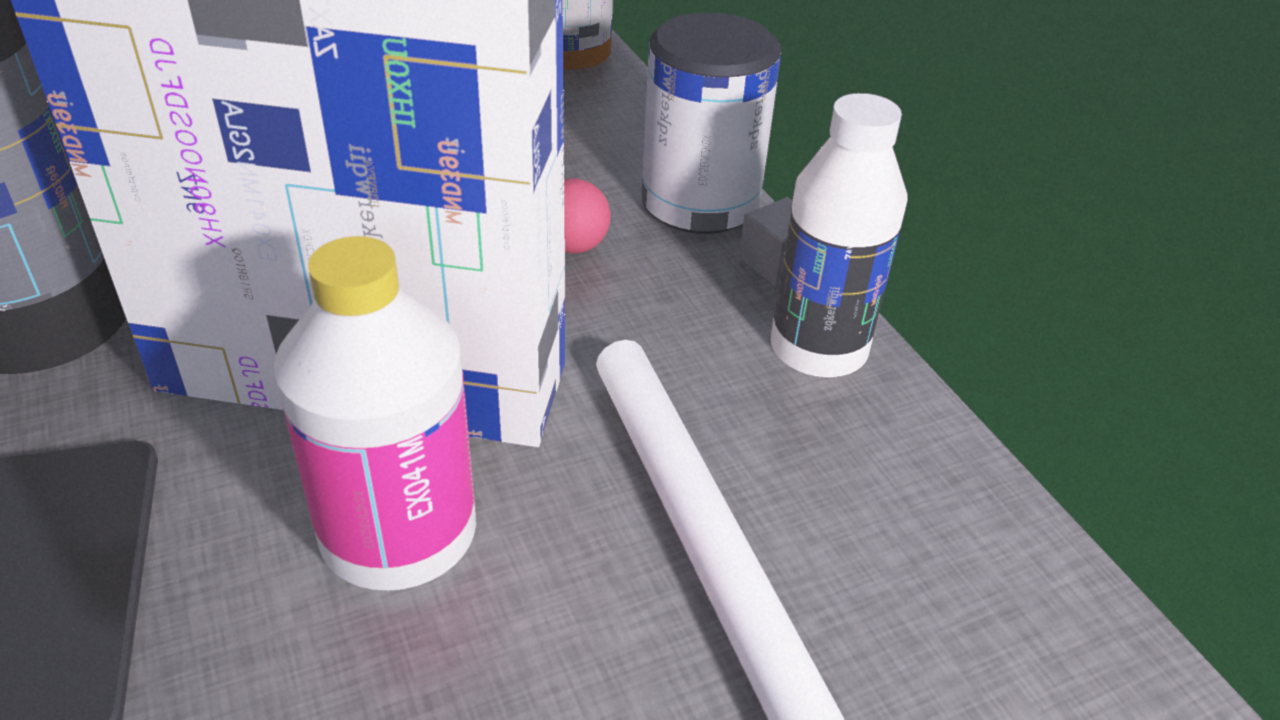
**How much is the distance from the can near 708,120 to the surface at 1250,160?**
251.0 centimetres

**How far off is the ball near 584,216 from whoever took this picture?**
59.8 centimetres

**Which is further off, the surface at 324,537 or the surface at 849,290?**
The surface at 849,290

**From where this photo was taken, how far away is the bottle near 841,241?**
50.0 centimetres

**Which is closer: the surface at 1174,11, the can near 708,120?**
The can near 708,120

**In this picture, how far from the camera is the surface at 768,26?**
305.3 centimetres

